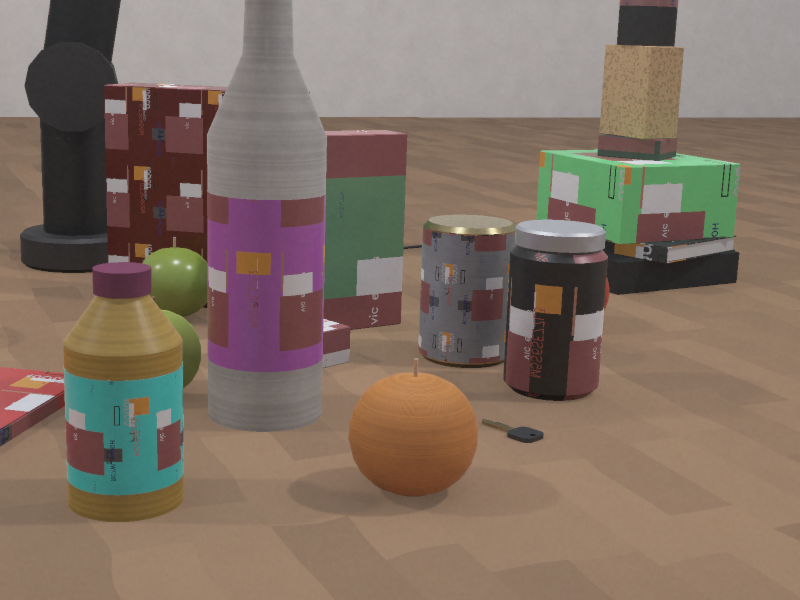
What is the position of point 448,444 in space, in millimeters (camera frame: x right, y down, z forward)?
(26, 77, 633)

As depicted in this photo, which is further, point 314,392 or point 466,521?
point 314,392

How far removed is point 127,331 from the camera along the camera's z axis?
0.601m

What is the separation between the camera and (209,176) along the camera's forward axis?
2.441 feet

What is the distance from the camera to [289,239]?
73.5cm

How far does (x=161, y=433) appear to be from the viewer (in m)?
0.615

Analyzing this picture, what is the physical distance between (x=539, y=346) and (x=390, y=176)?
0.816ft

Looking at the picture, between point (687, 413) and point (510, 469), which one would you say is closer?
point (510, 469)

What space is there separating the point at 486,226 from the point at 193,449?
302mm

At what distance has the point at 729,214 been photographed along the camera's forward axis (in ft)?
4.089

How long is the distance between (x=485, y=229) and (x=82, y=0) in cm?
53.0

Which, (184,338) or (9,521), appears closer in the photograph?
(9,521)

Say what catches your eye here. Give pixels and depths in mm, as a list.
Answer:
- box [364,227]: 1005 mm

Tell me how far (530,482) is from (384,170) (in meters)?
0.393

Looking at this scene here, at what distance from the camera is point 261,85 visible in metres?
0.723

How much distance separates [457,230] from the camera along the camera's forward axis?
0.893 metres

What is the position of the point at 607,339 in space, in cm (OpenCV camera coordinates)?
(17.9, 3.4, 101.8)

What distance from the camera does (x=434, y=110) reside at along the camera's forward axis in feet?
11.508
